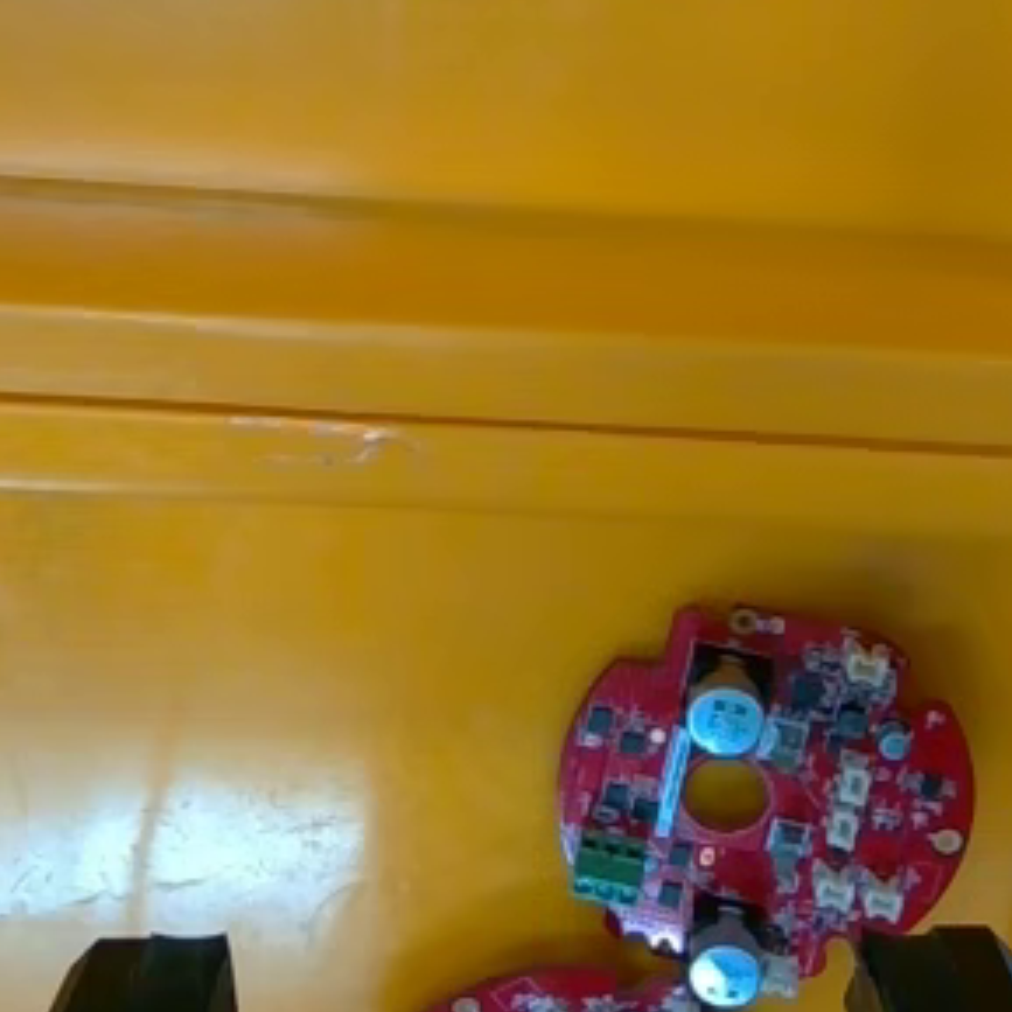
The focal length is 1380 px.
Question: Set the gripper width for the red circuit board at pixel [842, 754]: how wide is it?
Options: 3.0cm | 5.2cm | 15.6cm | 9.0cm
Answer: 9.0cm

